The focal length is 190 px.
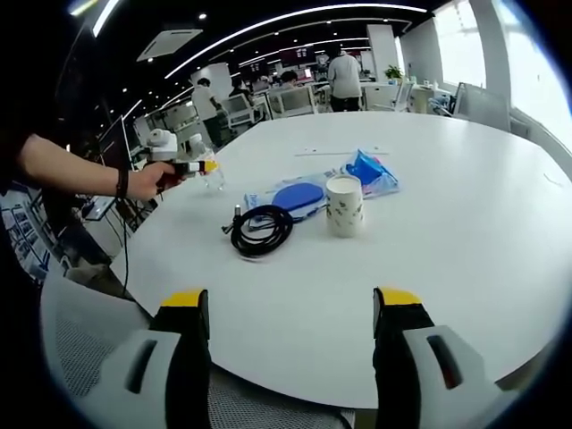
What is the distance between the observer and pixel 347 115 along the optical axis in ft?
2.85

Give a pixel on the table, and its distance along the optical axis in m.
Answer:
[447, 232], 0.232 m

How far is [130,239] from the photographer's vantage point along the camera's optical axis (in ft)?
1.48

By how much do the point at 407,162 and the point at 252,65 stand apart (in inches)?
143.08

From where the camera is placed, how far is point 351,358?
0.495ft

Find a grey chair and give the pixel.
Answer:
(80, 348)

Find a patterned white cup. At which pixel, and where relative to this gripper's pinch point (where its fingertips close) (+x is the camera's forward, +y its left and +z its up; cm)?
(344, 205), offset (13.6, -6.8, 6.4)

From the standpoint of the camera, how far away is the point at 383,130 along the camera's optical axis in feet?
2.02

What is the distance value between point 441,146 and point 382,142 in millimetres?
221

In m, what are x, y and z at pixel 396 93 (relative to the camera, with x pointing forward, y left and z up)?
(2.063, -1.585, 1.748)

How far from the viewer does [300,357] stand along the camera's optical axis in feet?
0.54

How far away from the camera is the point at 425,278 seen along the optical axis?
0.638 ft

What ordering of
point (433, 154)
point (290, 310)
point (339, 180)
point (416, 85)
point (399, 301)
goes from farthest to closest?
point (416, 85)
point (433, 154)
point (339, 180)
point (290, 310)
point (399, 301)

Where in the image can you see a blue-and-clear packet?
(379,180)

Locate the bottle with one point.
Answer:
(211,175)

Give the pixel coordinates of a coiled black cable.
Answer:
(259,231)

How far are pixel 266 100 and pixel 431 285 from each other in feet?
12.25

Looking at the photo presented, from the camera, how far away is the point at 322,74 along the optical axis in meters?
2.64

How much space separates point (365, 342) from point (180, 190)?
27.14 inches

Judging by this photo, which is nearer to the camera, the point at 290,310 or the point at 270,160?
the point at 290,310

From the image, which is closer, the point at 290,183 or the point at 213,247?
the point at 213,247

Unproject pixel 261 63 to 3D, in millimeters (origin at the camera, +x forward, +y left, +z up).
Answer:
(2696, 518, 2738)

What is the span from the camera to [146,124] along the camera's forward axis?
3.96 metres
